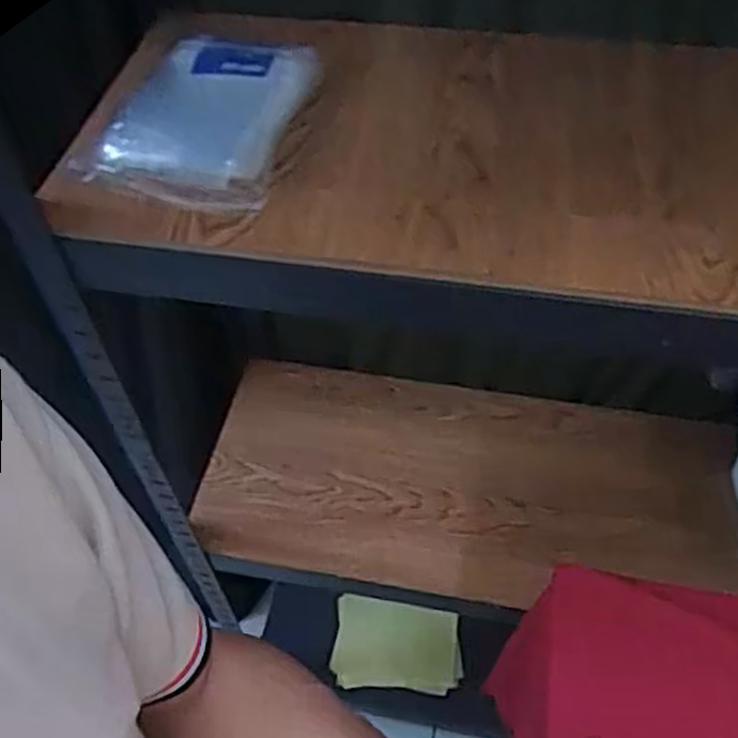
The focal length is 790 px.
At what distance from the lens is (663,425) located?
3.424 ft

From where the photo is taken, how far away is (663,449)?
102.6 centimetres

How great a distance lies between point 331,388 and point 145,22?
0.57 meters

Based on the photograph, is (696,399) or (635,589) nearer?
(635,589)

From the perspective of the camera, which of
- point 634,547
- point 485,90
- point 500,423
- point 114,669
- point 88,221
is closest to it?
point 114,669

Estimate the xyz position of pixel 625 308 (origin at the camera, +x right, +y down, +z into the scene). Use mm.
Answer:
(162, -38, 499)

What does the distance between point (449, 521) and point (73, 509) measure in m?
0.73

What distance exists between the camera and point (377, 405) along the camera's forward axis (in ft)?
3.59

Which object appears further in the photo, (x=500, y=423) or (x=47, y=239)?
(x=500, y=423)

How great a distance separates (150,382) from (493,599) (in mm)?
482

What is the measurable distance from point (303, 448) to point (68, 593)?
2.468 ft

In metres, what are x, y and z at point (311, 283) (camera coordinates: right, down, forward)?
(-0.040, -0.059, 0.551)

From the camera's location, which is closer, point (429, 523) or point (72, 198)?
point (72, 198)

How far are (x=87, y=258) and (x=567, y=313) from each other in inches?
13.40

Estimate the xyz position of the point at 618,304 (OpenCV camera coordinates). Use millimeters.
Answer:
(157, -41, 498)

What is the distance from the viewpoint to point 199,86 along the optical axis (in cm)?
62.9

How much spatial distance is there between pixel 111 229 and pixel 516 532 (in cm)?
61.9

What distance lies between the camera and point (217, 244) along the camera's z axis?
1.775 ft

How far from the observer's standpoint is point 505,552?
947 millimetres

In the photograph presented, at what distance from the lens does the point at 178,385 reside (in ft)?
3.28

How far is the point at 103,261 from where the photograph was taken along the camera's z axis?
1.866 ft

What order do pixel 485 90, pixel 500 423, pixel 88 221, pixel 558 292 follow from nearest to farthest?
pixel 558 292 → pixel 88 221 → pixel 485 90 → pixel 500 423

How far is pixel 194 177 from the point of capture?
0.57m
